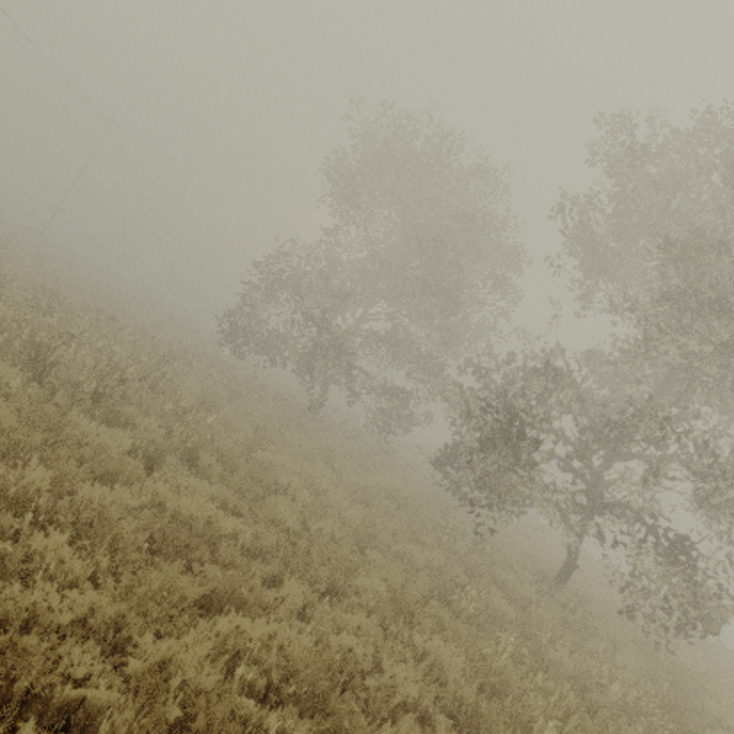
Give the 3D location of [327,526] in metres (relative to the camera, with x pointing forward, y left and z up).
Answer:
(9.40, 0.60, -2.62)

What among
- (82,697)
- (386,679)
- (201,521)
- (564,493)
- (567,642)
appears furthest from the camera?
(564,493)

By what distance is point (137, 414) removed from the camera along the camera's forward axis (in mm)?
10355

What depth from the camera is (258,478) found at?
34.6ft

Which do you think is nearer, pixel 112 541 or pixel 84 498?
pixel 112 541

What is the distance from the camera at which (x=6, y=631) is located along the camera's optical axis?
13.9ft

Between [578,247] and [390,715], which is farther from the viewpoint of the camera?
[578,247]

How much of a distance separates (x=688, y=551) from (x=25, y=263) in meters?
26.5

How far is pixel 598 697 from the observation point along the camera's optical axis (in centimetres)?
796

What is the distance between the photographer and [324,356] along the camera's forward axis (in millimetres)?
22190

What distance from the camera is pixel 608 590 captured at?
19910 mm

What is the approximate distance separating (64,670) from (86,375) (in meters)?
7.23

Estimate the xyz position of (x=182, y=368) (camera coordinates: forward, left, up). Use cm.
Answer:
(1829, 563, -6)

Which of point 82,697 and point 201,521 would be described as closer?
point 82,697

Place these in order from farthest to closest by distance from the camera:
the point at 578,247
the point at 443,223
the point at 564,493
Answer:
the point at 443,223 > the point at 578,247 > the point at 564,493

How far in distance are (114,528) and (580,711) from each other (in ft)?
19.2

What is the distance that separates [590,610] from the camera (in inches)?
514

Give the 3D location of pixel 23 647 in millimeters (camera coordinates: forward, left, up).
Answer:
(3754, 2113, -1752)

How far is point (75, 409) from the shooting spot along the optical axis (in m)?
9.37

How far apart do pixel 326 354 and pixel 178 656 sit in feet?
59.8

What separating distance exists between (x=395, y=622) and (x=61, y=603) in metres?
4.13

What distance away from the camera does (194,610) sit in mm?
5556

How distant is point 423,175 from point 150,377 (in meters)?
15.8
